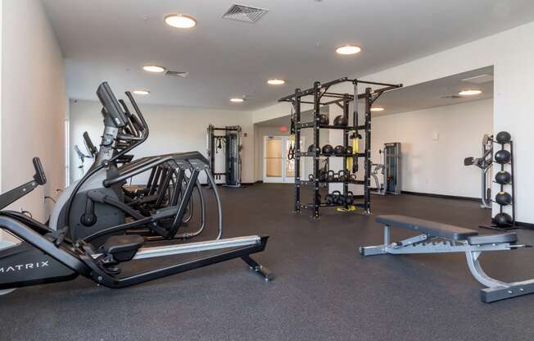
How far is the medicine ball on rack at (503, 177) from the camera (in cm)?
435.2
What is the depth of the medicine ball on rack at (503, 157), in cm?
432.8
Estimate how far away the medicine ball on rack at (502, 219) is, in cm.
435.5
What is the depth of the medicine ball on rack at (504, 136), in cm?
432.4
